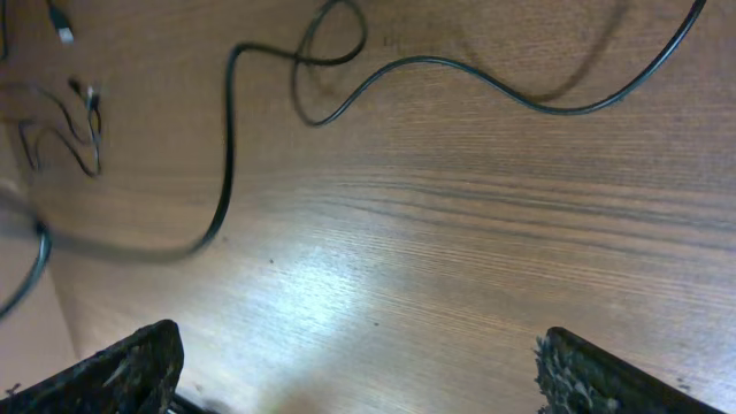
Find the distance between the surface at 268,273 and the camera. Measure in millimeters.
Around 373 millimeters.
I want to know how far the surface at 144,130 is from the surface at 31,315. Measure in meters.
Around 0.58 meters.
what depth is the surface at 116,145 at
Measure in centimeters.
Around 47 centimeters.
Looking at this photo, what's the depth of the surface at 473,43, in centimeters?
Around 22 centimeters.
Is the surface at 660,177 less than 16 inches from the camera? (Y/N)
Y.
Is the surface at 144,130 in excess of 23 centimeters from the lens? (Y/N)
Y.
